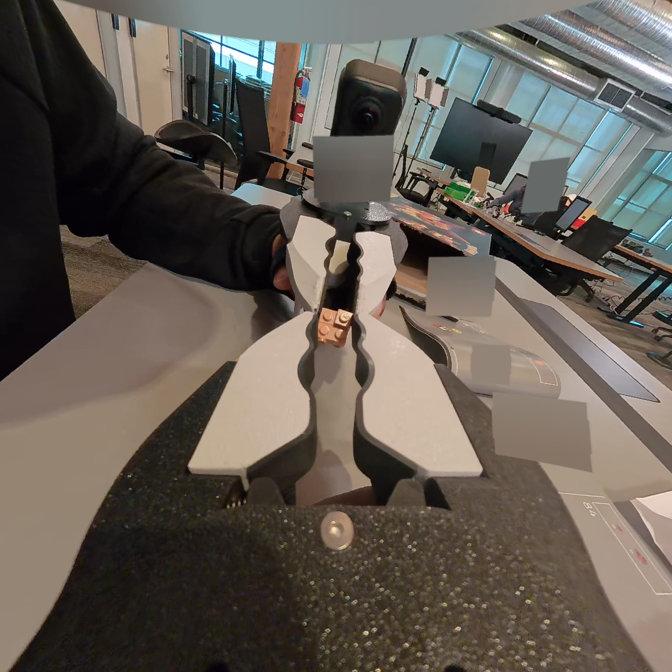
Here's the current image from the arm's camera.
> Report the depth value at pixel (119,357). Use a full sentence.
The depth of pixel (119,357) is 20.7 cm.
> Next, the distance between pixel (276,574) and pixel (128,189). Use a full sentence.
The actual distance between pixel (276,574) and pixel (128,189) is close to 36.6 cm.
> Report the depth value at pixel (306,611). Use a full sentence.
The distance between the lens and pixel (306,611) is 4.1 cm.
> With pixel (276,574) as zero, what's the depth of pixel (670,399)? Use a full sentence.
The difference in camera distance, pixel (670,399) minus pixel (276,574), is 37.0 cm.
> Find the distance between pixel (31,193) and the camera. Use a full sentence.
The distance between the lens and pixel (31,193) is 20.8 cm.
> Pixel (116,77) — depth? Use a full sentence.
The distance from the camera to pixel (116,77) is 226.3 cm.
